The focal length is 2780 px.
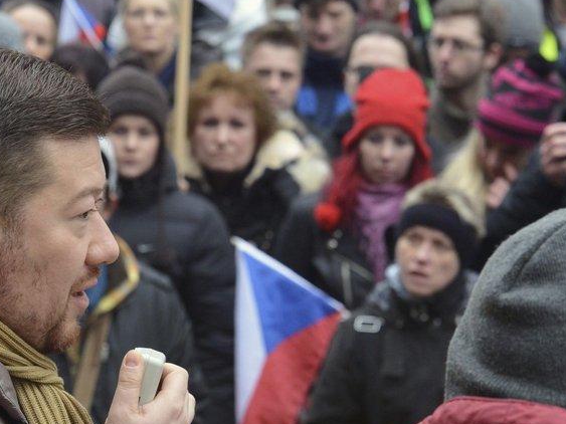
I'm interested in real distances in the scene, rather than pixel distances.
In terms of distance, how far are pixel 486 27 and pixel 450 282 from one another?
477 centimetres

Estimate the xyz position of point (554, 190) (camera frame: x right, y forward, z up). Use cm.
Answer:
(104, 1066, 8)

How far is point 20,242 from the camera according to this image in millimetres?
4237

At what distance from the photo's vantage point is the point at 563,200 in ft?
34.9

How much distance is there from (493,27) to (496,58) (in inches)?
8.4

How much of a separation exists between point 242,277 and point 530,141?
1673 millimetres

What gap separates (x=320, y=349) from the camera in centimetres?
1095

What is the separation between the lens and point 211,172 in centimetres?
1279

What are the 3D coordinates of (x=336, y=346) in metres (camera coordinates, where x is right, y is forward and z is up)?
(0.19, 9.72, -0.47)

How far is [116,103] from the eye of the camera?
37.4 feet

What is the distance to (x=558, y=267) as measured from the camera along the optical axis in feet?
14.4

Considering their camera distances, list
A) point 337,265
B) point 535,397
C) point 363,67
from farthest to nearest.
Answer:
point 363,67 → point 337,265 → point 535,397

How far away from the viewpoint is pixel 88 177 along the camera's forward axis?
4388 millimetres

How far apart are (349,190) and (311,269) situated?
38cm

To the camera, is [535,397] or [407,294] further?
[407,294]

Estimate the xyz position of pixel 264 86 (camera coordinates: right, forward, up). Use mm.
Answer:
(-92, 14102, 634)

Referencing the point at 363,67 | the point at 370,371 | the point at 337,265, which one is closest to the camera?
the point at 370,371

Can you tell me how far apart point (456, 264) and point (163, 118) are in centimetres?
221

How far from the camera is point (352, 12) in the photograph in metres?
15.6

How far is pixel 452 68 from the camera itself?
14111 mm

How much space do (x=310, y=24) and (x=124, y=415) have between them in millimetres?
11350

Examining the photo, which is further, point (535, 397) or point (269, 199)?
point (269, 199)
